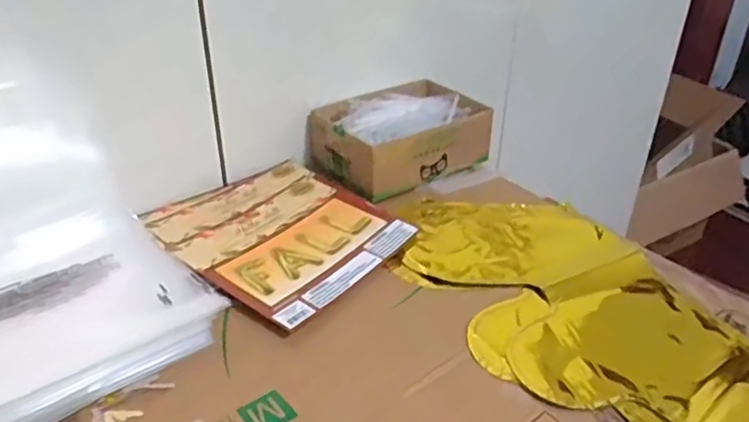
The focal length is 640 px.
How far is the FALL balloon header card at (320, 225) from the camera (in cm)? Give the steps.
Edges: (200, 274), (417, 229)
Physical size ≈ 21.5 cm
Apparent size = √((417 - 200)² + (274 - 229)²) = 222 px
Depth = focal length × physical size / apparent size = 640 × 21.5 / 222 = 62.0 cm
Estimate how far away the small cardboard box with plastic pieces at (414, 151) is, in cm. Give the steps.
Edges: (309, 161), (493, 112)
Physical size ≈ 23.0 cm
Apparent size = √((493 - 309)² + (161 - 112)²) = 190 px
Depth = focal length × physical size / apparent size = 640 × 23.0 / 190 = 77.5 cm
